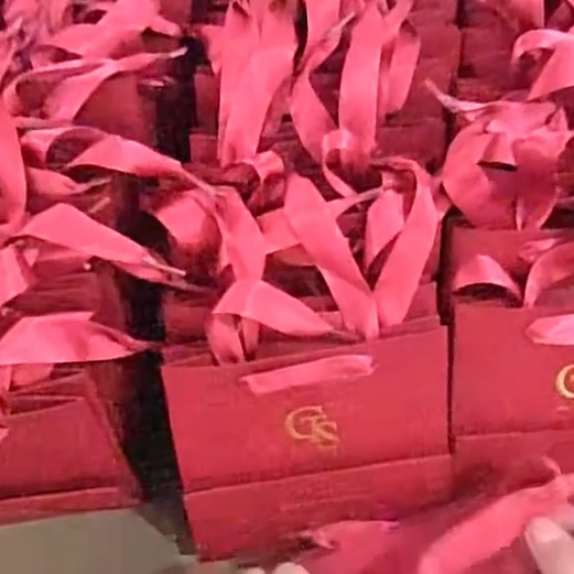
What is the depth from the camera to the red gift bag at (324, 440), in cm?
37.3
